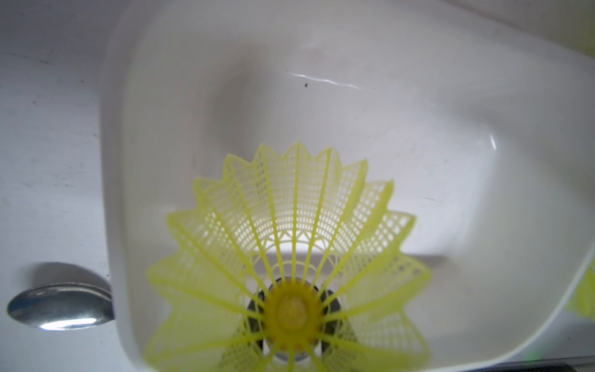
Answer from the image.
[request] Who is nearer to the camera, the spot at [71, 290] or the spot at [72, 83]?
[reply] the spot at [72, 83]
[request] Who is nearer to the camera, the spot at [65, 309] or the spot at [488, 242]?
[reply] the spot at [65, 309]
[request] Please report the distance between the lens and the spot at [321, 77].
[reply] approximately 12.2 centimetres
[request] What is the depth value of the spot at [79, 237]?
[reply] approximately 12.2 centimetres
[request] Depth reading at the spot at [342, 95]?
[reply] approximately 12.6 centimetres
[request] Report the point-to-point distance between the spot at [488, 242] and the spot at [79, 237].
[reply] approximately 28.4 centimetres
